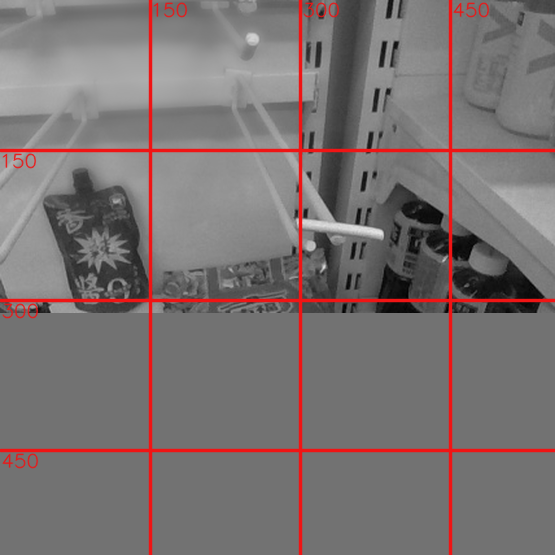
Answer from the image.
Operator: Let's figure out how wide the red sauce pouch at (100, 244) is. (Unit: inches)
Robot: 3.6 in
